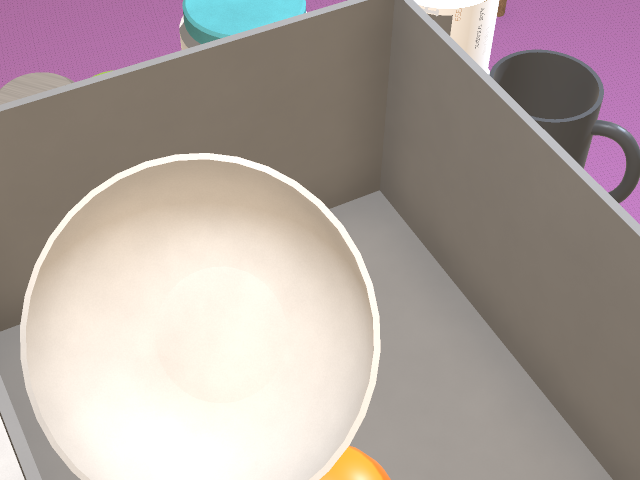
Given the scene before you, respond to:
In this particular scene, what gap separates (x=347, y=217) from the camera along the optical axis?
0.73 m

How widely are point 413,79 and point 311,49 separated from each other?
0.07 m

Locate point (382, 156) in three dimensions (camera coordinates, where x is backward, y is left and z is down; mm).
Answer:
(-729, -43, -58)

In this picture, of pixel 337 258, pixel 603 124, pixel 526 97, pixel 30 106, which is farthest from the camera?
pixel 526 97

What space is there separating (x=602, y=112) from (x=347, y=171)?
1381 mm

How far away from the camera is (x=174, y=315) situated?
53.0 centimetres

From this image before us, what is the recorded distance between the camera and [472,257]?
65.9 centimetres

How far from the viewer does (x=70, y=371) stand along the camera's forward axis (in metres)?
0.52

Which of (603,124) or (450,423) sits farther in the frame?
(603,124)

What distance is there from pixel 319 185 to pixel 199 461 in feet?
0.84

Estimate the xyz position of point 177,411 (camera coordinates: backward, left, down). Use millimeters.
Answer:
(-526, 71, 86)

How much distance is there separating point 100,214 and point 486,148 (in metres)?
0.22

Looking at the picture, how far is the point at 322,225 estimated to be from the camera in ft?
1.62

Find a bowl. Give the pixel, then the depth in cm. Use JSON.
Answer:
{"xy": [200, 327], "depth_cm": 52.8}

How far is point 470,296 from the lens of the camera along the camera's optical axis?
0.68 meters

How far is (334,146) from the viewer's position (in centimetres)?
69.8

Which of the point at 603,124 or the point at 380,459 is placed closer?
the point at 380,459

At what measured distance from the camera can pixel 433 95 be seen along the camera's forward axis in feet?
2.07
